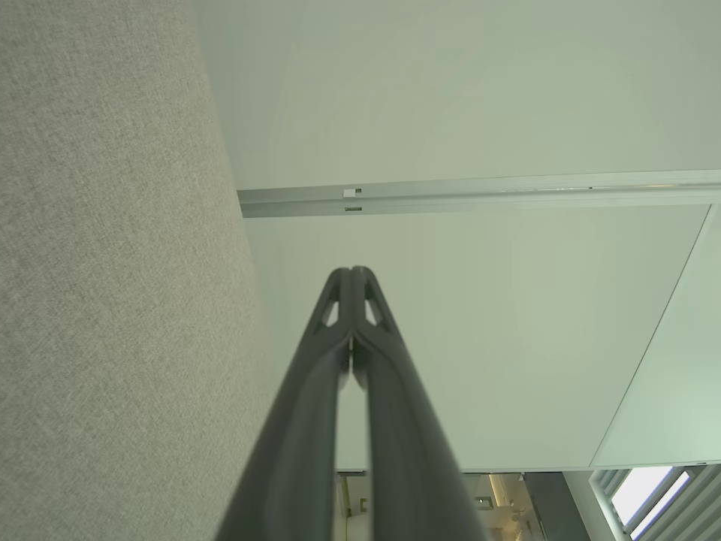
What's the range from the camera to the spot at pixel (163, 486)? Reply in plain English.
Along the camera's viewing axis, the spot at pixel (163, 486) is 244 mm out.
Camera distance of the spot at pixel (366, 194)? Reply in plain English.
In camera coordinates, the spot at pixel (366, 194) has a depth of 728 mm.
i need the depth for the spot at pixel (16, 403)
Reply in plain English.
The estimated depth of the spot at pixel (16, 403) from the camera is 142 mm.
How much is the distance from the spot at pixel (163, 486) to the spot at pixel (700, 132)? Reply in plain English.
The straight-line distance between the spot at pixel (163, 486) and the spot at pixel (700, 132) is 892 mm.
